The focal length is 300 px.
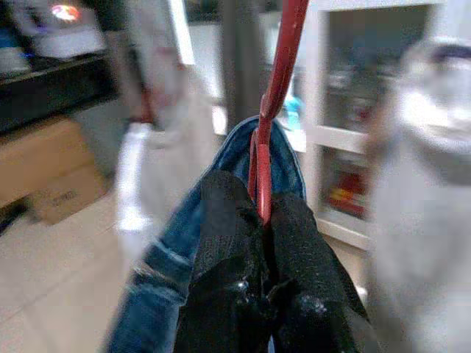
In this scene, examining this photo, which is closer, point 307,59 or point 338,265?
point 338,265

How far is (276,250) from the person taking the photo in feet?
0.220

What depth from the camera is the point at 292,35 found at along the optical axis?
2.55 inches

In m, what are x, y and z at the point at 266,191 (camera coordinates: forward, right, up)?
(0.084, 0.009, -0.005)

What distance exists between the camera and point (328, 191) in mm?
1092

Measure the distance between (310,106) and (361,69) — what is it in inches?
6.76

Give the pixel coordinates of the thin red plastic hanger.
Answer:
(274, 96)

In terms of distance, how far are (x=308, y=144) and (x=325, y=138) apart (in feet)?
0.206

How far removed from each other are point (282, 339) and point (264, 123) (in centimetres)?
5.3

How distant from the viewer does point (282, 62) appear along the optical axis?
6.9cm

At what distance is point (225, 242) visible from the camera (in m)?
0.065

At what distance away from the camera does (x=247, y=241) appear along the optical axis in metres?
0.065

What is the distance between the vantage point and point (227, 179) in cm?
9.2

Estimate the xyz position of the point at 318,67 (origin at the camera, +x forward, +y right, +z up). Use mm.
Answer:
(826, 230, 293)

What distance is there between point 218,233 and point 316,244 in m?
0.022

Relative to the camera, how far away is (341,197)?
3.530 feet
